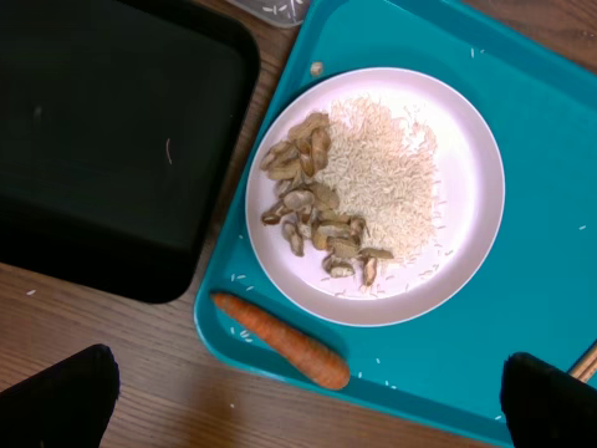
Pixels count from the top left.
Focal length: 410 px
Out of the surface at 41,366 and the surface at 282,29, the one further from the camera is the surface at 41,366.
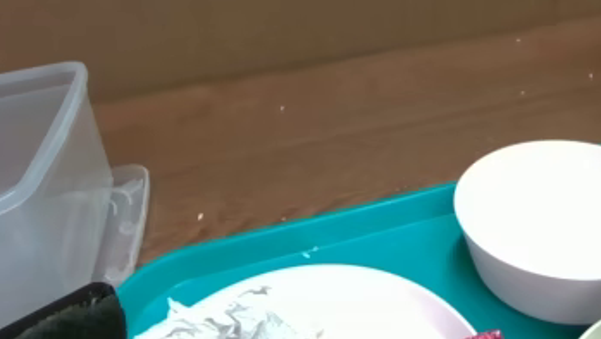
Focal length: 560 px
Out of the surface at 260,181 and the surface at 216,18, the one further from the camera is the surface at 216,18.
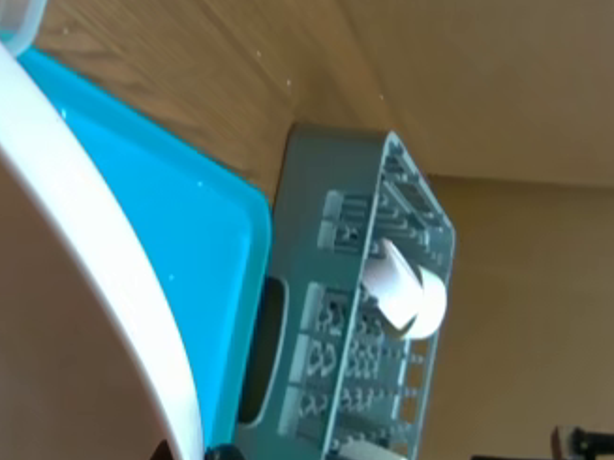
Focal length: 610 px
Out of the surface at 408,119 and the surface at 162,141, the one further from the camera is the surface at 408,119.
